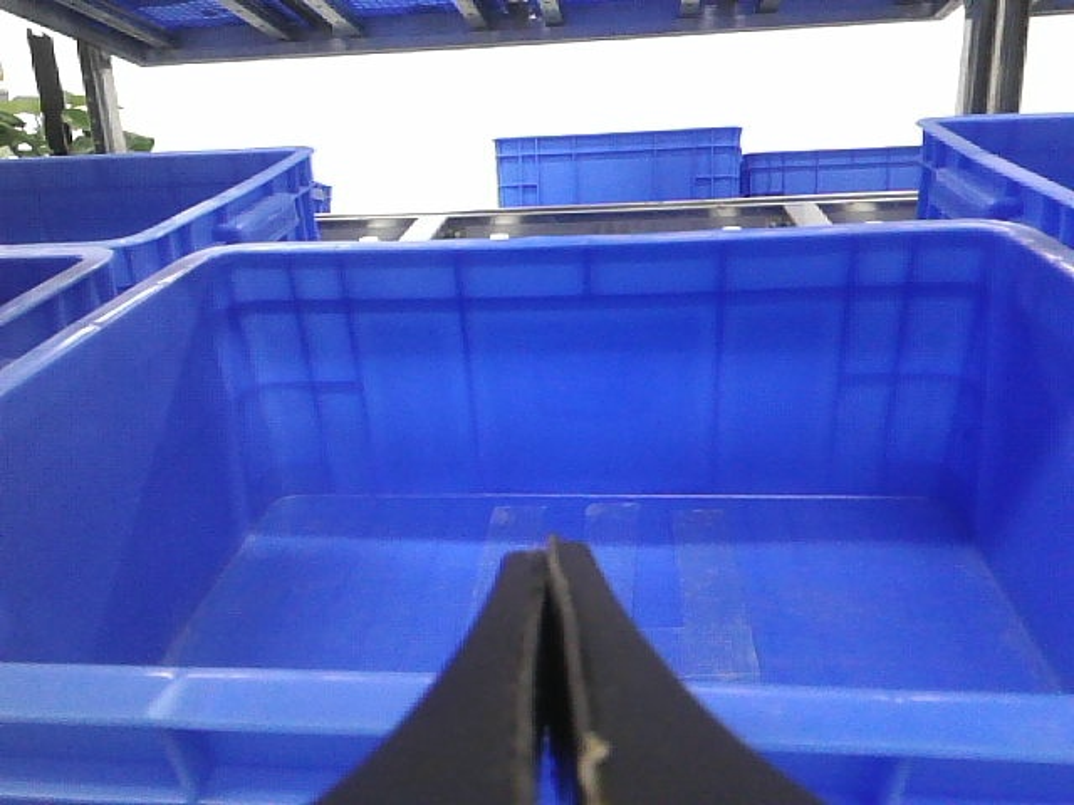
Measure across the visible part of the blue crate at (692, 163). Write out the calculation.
Actual size ≈ 42.1 cm
Edge pixels: (499, 172), (740, 162)
Size in pixels = sqrt((740 - 499)^2 + (172 - 162)^2) = 241 px
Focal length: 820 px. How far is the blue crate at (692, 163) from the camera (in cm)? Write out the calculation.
Depth = focal length * actual size / size in pixels = 820 * 42.1 / 241 = 143.2 cm
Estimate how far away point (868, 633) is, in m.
0.39
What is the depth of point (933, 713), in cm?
15.2
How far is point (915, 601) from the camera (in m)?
0.41
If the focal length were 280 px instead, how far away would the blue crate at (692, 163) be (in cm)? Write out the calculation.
Depth = focal length * actual size / size in pixels = 280 * 42.1 / 241 = 48.9 cm
